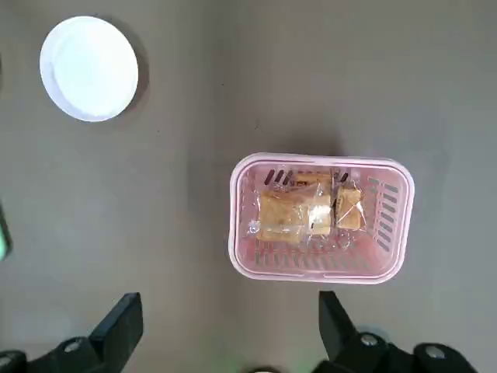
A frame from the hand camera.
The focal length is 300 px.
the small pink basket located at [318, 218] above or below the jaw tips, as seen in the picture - Above.
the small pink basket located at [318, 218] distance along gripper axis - 34 cm.
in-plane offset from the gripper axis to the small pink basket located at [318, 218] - 12 cm to the right, then 4 cm down.
